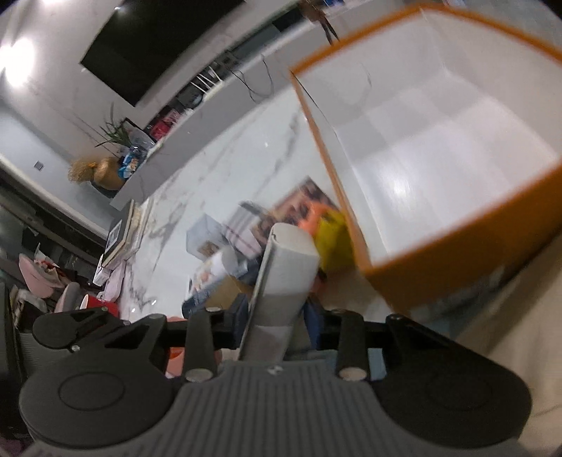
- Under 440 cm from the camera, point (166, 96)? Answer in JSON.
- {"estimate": true}
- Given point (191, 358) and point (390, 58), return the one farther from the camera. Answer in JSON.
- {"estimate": "point (390, 58)"}
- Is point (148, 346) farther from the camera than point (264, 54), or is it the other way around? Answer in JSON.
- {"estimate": "point (264, 54)"}
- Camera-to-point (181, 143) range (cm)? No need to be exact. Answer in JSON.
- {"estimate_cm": 191}
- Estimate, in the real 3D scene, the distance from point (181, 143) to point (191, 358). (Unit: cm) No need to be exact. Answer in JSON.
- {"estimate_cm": 214}
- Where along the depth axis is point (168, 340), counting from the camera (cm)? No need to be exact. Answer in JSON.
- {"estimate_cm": 8}
